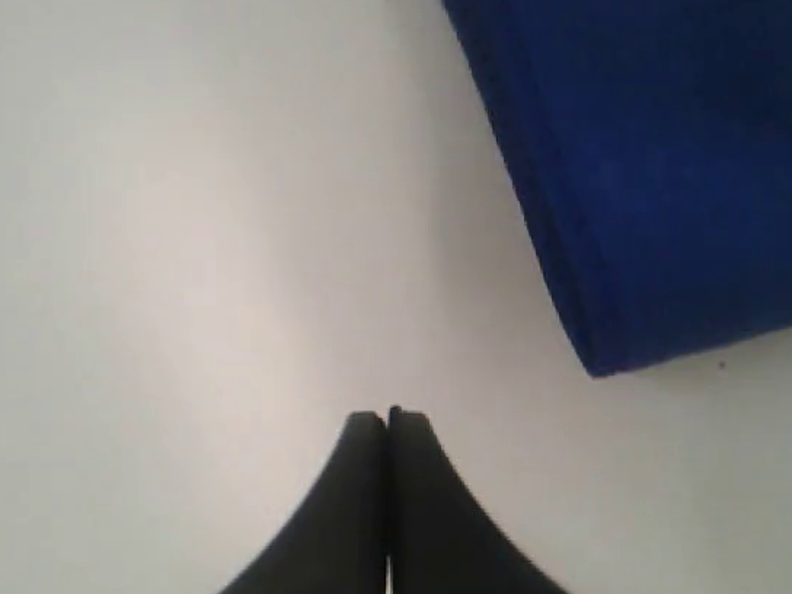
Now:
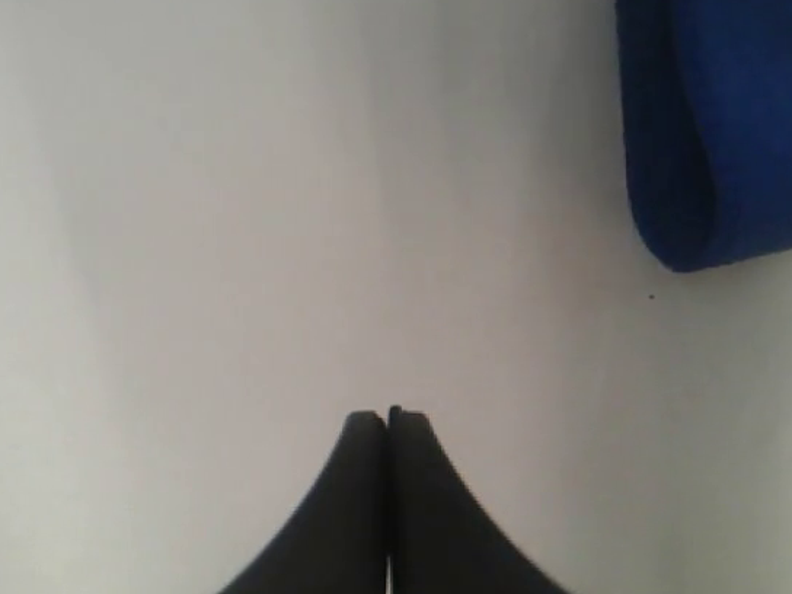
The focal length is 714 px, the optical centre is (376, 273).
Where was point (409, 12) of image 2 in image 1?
[404, 105]
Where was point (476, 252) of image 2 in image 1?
[519, 329]
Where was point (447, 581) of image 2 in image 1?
on the gripper
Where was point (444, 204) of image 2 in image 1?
[474, 284]
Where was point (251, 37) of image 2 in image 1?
[259, 159]
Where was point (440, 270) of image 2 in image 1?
[482, 351]
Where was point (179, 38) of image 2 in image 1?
[199, 172]
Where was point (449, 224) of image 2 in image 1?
[483, 304]
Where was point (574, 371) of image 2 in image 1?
[664, 449]
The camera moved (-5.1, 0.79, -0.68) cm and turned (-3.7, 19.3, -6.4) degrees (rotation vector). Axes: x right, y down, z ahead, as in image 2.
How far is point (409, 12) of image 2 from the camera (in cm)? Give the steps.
Match in image 1: (404, 105)
Lens distortion: small
With the camera's turn undone = (404, 105) rotated by (3.7, -19.3, 6.4) degrees = (179, 38)
Disparity in x = 179 - 409 = -230 px
Pixels from centre = 179 - 376 = -197 px
Depth = (focal length · move right - pixels from centre · move ahead) / disparity = (714 · (-5.1) - (-197) · (-0.68)) / (-230) = (-3641.4 - 133.96) / (-230) = -3775.36 / (-230) = 16.4 cm
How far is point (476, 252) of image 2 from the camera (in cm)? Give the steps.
Match in image 1: (519, 329)
Lens distortion: small
With the camera's turn undone = (519, 329) rotated by (3.7, -19.3, 6.4) degrees = (272, 284)
Disparity in x = 272 - 476 = -204 px
Pixels from centre = 272 - 376 = -104 px
Depth = (focal length · move right - pixels from centre · move ahead) / disparity = (714 · (-5.1) - (-104) · (-0.68)) / (-204) = (-3641.4 - 70.72) / (-204) = -3712.12 / (-204) = 18.2 cm
